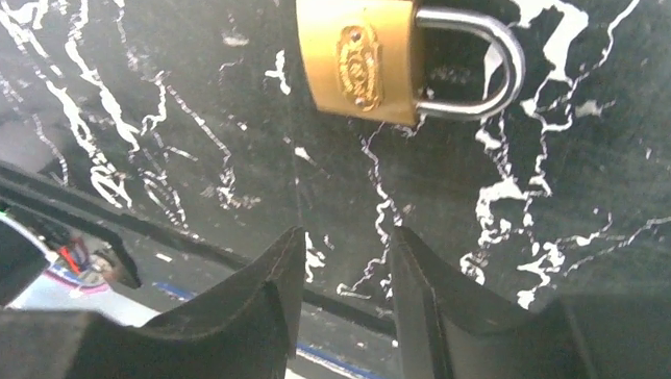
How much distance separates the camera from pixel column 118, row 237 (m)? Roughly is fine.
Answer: Close to 0.33 m.
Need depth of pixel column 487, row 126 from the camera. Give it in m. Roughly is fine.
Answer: About 0.13 m from the camera.
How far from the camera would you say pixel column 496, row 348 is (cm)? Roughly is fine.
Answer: Estimated at 5 cm.
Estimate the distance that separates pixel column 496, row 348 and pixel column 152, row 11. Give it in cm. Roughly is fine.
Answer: About 15 cm apart.
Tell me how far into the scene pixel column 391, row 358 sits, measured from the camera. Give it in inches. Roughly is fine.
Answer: 11 in or so.
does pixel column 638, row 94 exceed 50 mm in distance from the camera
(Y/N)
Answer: Y
